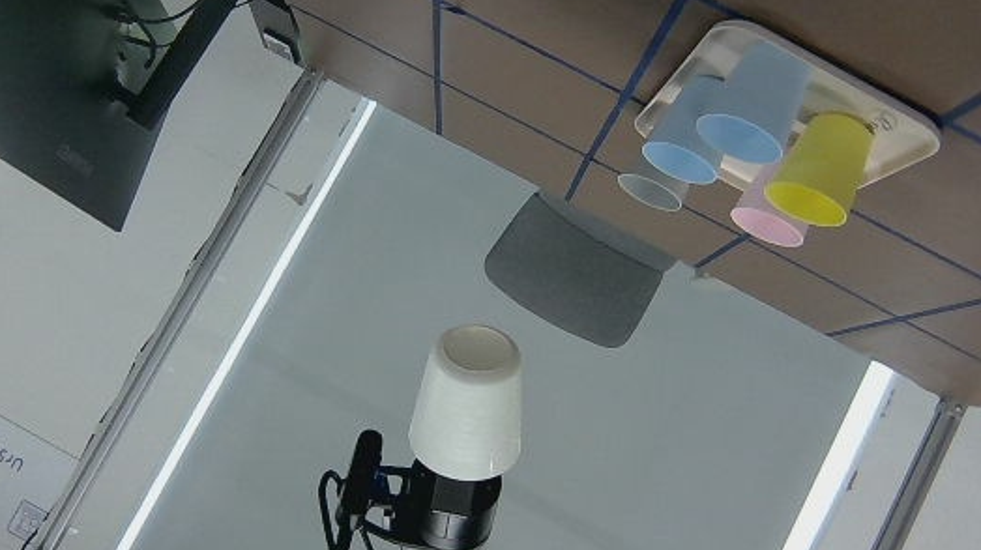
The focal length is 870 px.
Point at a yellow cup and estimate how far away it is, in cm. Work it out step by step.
Location: (820, 174)
Endpoints: (799, 220), (842, 114)
Apparent size = sqrt((842 - 799)**2 + (220 - 114)**2) = 114 px
Real size ~ 10.1 cm
Distance from the camera = focal length * real size / apparent size = 870 * 10.1 / 114 = 77.1 cm
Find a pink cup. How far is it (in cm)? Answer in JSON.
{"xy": [753, 212], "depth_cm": 86.4}
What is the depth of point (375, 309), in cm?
255.2
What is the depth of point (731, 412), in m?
2.497
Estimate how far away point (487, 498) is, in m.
0.716
